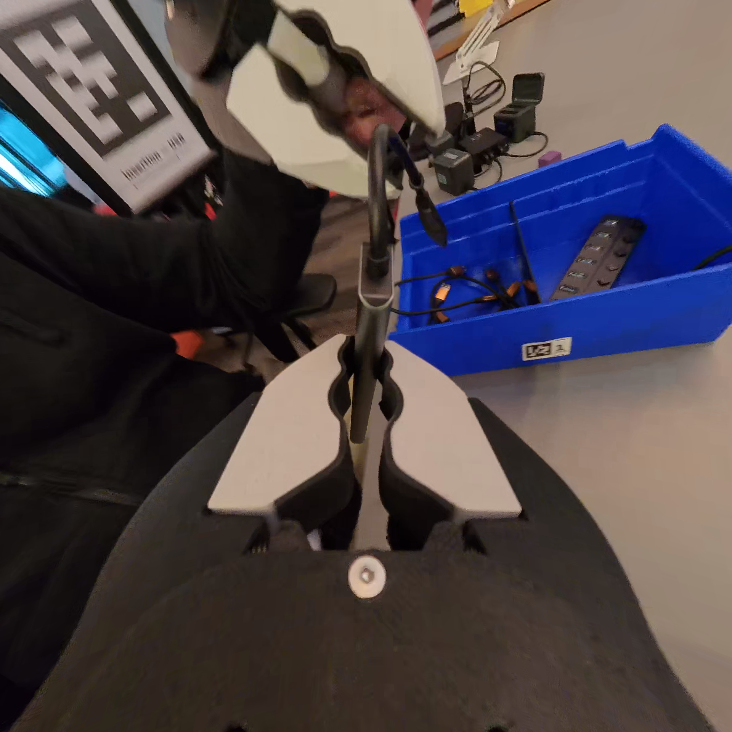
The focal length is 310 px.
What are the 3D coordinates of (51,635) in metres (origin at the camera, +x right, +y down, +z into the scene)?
(-0.223, 0.191, 0.217)

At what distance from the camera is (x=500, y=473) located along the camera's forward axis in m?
0.07

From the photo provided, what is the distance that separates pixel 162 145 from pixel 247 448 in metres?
0.71

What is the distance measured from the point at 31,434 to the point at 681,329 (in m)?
0.54

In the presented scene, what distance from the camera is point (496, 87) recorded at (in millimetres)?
848

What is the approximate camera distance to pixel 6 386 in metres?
0.24

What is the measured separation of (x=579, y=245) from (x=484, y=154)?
36.2 centimetres

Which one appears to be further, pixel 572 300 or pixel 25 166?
pixel 25 166

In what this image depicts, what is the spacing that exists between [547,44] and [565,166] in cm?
92.0

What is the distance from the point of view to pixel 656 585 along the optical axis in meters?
0.20

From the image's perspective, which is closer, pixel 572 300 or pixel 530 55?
pixel 572 300

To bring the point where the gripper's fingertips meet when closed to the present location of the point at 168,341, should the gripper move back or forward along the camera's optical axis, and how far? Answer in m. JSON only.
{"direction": "forward", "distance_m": 0.235}

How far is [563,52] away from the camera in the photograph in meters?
0.79

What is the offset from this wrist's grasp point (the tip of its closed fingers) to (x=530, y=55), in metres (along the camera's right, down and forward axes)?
(0.466, -0.869, 0.726)

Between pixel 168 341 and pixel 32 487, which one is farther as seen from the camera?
pixel 168 341

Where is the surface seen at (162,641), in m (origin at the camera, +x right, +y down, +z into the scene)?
(-0.028, 0.038, 0.042)

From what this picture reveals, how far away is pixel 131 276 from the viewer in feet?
1.11

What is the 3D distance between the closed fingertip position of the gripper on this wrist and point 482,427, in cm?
7.3

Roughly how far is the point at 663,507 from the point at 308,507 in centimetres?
28.5

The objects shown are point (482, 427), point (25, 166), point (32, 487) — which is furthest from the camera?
point (25, 166)

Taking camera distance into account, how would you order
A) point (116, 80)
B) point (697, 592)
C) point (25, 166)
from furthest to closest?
point (25, 166) → point (116, 80) → point (697, 592)

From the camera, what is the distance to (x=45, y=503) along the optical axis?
9.24 inches

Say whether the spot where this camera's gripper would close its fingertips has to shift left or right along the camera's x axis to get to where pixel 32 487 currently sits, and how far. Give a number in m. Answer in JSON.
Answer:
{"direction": "left", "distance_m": 0.256}

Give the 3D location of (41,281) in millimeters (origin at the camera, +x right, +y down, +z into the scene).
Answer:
(-295, -77, 279)

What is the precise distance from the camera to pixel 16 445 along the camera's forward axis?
240 mm

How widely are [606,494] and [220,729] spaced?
29.5 cm

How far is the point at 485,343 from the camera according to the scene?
29.4cm
